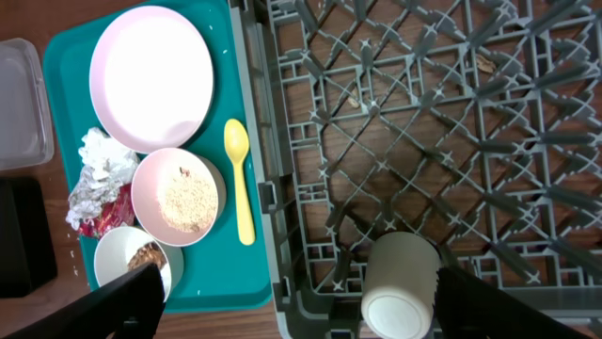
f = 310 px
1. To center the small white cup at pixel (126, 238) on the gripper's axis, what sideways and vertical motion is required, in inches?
9.3 to the left / 7.4 down
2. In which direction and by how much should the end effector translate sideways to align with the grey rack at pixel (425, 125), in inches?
5.3 to the right
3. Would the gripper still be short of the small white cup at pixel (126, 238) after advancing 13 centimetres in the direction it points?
yes
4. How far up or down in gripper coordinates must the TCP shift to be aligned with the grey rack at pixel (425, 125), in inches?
0.9 down
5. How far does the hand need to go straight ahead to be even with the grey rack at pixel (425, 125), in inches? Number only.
9.7
